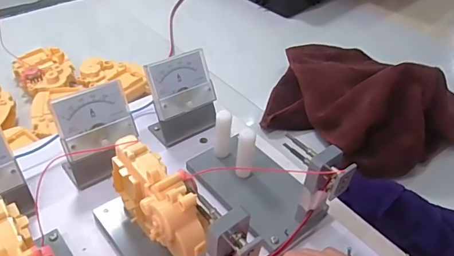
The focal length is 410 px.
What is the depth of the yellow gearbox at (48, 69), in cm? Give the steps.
Edge pixels: (15, 78), (71, 62)
Real span ≈ 8.2 cm
Apparent span = √((71 - 15)² + (78 - 62)²) = 58 px
Distance = focal length · real span / apparent span = 410 · 8.2 / 58 = 58.0 cm
